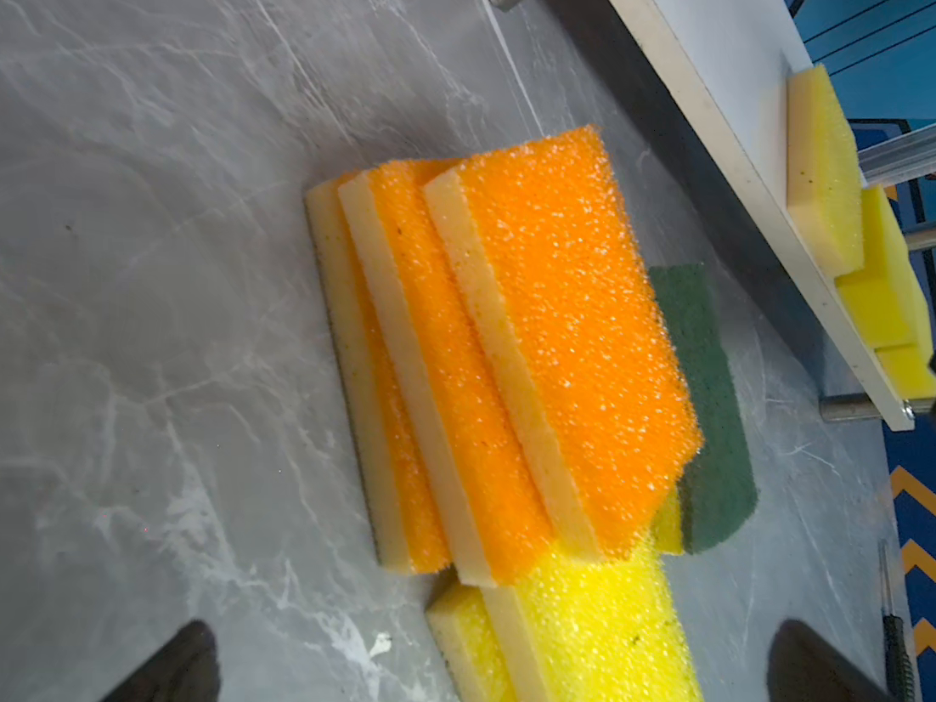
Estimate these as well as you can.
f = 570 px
To align with the gripper, the yellow sponge at (825, 172) must be shifted in the image frame to the left.
As the camera sees it, getting the green-topped sponge at (700, 518) to the yellow sponge at (825, 172) takes a move of 11.0cm to the right, 15.9cm up and 10.3cm forward.
